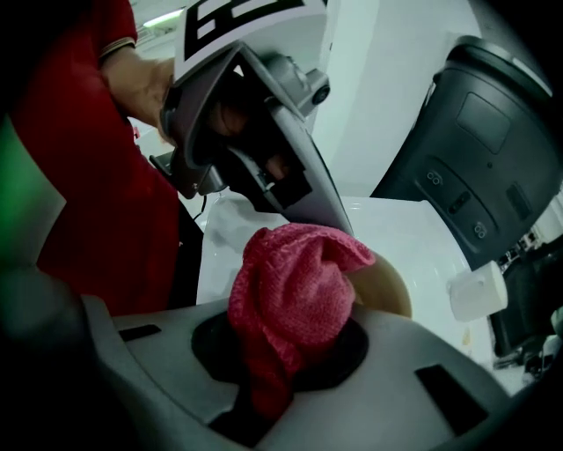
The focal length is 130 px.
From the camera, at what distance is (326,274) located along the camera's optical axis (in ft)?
0.23

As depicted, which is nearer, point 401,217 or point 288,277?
point 288,277

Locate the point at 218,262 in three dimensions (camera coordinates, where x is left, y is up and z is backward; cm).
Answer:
(7.4, -4.4, -14.0)

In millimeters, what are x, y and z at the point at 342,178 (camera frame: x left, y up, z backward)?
(-204, 156, -421)

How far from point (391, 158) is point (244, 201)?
510 mm

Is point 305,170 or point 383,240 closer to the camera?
point 305,170

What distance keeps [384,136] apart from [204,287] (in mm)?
544

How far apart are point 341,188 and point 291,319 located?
481 millimetres

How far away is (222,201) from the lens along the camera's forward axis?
0.571ft

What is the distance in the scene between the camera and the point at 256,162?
67 mm

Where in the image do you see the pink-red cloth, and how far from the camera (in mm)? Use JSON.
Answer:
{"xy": [295, 290], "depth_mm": 68}

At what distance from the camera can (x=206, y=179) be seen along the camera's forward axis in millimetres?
84

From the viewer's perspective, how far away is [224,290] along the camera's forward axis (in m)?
0.13

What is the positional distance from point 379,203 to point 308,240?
223 millimetres

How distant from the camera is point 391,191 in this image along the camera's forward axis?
1.454 feet

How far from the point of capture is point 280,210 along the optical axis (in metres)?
0.07

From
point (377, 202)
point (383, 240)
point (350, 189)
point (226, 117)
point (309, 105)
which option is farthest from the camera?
point (350, 189)

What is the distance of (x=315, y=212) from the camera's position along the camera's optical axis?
0.07m
